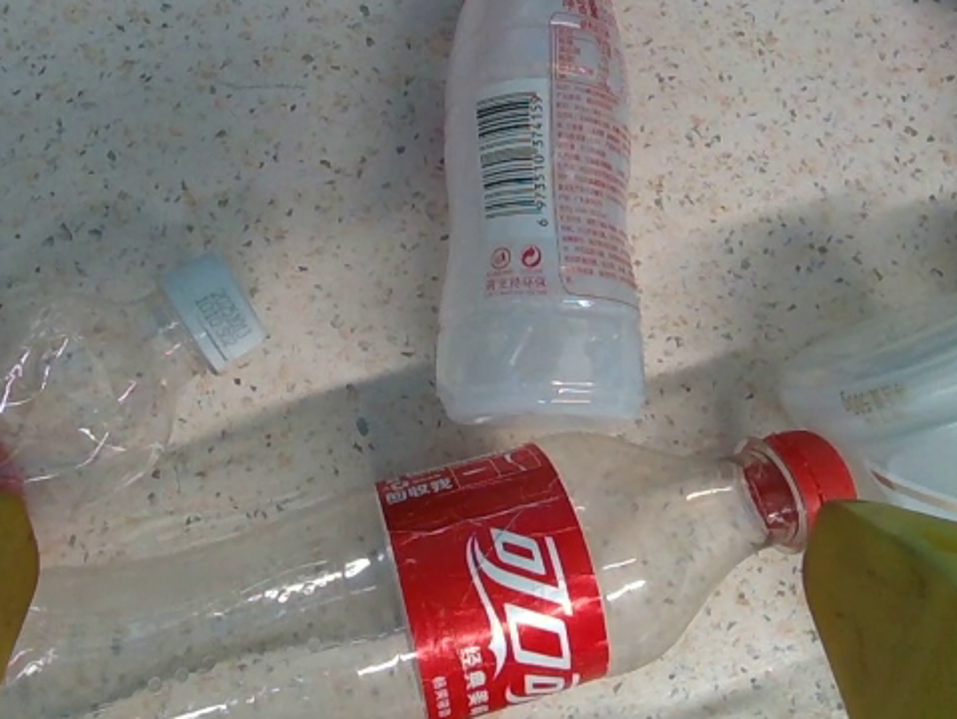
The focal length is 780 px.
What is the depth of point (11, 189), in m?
0.250
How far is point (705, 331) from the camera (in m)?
0.259
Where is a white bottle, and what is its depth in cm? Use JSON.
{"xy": [541, 335], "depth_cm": 18.9}
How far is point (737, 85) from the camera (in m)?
0.278
